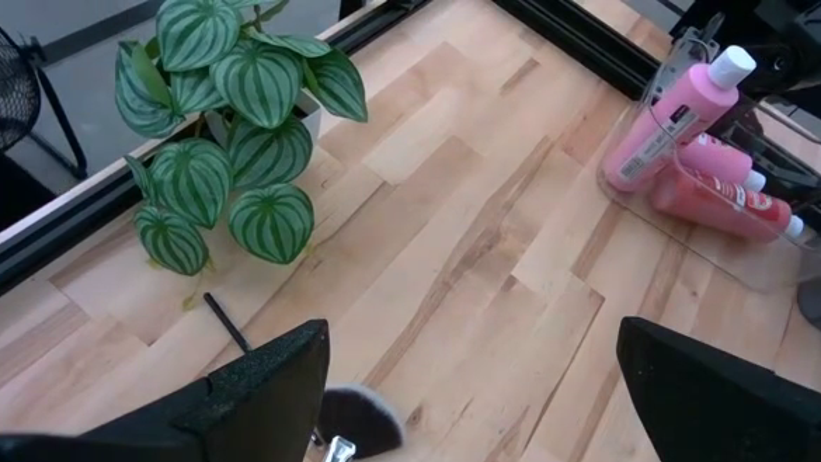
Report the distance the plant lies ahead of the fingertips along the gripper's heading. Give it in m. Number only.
0.209
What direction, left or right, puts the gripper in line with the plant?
left
